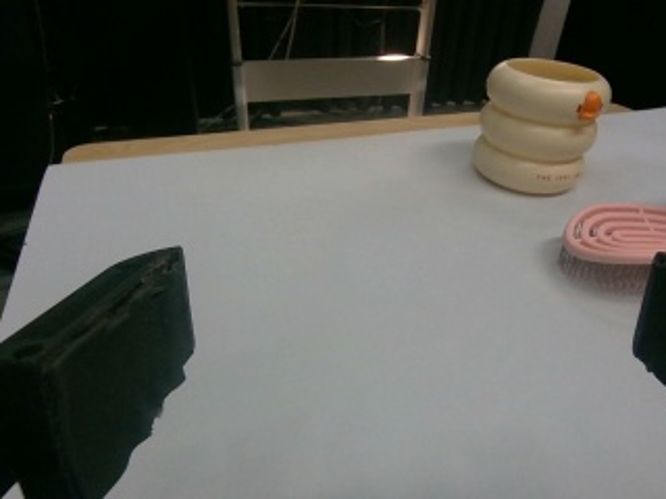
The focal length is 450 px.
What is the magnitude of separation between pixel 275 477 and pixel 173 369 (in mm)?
122

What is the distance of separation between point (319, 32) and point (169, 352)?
214.9 cm

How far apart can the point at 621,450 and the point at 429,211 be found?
21.7 centimetres

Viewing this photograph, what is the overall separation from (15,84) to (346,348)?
1430 mm

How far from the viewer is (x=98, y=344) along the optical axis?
68mm

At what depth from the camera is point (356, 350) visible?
242mm

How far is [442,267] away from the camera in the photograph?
11.98 inches

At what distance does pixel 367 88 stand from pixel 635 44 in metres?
0.989

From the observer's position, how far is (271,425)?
20.6 centimetres

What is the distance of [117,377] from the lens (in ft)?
0.235

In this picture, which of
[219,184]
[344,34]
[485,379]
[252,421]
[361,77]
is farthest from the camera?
[344,34]

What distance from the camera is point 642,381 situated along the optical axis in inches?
8.88

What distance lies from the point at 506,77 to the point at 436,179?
0.343 feet

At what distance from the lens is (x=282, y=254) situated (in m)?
0.312

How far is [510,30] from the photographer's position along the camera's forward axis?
233.6cm

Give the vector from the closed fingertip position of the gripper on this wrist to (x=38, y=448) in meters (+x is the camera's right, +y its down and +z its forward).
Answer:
(-0.057, 0.018, -0.051)

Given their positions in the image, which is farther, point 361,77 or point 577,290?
point 361,77

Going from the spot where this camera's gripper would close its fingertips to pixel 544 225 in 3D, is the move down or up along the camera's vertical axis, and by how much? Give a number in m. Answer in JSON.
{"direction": "up", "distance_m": 0.027}

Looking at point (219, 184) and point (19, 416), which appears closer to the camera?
point (19, 416)

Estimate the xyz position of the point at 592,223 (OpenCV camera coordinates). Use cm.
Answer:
(18.0, -1.8, 30.0)

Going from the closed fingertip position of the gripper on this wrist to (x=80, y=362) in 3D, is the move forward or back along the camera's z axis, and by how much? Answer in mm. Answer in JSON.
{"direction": "back", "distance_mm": 48}

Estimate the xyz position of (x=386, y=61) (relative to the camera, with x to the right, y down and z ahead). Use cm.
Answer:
(21.7, -76.4, 181.8)

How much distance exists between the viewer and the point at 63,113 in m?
1.636

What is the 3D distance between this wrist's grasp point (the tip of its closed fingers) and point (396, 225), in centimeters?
23.7

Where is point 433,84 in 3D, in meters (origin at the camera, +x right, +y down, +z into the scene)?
(0.555, -0.908, 2.438)

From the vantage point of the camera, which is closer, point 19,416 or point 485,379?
point 19,416

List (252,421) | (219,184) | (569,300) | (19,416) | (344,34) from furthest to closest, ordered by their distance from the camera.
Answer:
1. (344,34)
2. (219,184)
3. (569,300)
4. (252,421)
5. (19,416)
